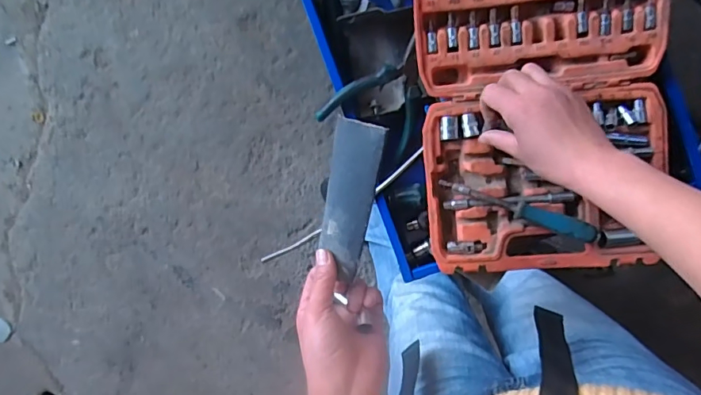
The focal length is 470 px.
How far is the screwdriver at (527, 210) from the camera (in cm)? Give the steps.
Edge pixels: (439, 183), (599, 237)
True size across the view ≈ 18.2 cm
Size in the image = sqrt((599 - 439)^2 + (237 - 183)^2) = 169 px
Distance = focal length * true size / size in the image = 470 * 18.2 / 169 = 50.6 cm
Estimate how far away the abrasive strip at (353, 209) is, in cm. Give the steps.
Edge pixels: (370, 123), (340, 277)
True size across the view ≈ 13.4 cm
Size in the image = sqrt((370 - 340)^2 + (277 - 123)^2) = 157 px
Distance = focal length * true size / size in the image = 470 * 13.4 / 157 = 40.1 cm
